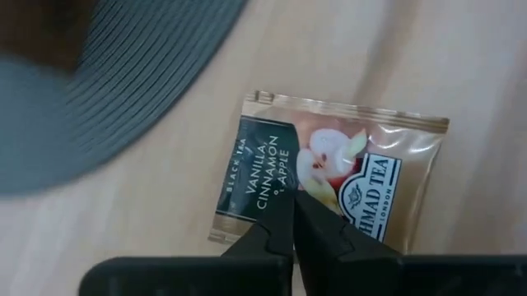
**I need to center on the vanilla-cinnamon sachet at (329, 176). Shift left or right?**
Right.

